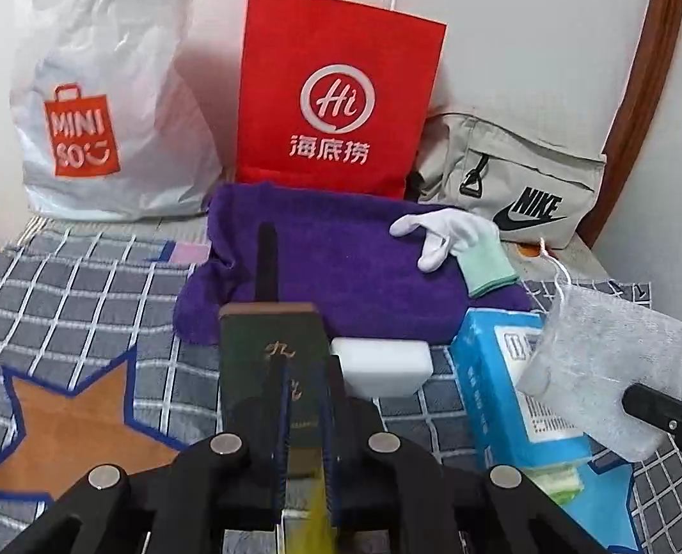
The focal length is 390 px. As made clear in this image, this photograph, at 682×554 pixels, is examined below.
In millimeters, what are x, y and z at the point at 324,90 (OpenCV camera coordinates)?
(-16, -206, 402)

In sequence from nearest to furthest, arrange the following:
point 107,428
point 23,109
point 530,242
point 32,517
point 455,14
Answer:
point 32,517 → point 107,428 → point 23,109 → point 455,14 → point 530,242

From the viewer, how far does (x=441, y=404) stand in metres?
0.322

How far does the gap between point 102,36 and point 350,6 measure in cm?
24.9

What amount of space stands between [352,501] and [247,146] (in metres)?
0.438

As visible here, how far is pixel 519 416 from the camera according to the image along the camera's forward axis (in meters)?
0.262

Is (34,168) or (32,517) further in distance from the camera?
(34,168)

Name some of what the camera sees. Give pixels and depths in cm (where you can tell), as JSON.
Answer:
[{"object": "blue tissue pack", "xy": [514, 399]}, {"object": "checked bedcover", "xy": [66, 309], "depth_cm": 30.1}, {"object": "beige Nike pouch", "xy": [514, 181], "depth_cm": 49.7}, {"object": "red paper bag", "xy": [336, 97], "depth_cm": 40.9}, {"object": "purple towel", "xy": [343, 271], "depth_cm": 42.3}, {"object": "white block", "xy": [384, 359], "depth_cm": 28.5}]

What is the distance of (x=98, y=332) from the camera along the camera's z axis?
29.5 cm

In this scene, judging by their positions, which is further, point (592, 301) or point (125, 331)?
point (125, 331)

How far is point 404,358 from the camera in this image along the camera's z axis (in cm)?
29.0

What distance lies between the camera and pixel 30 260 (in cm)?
32.2

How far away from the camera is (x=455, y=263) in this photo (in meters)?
0.464

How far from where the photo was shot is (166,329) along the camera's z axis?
0.310 m

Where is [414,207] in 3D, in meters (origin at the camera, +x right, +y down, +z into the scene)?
(0.097, -0.089, 0.500)

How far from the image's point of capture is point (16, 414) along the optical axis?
211 millimetres

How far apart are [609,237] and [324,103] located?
65.7 cm

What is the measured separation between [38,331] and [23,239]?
0.482 ft
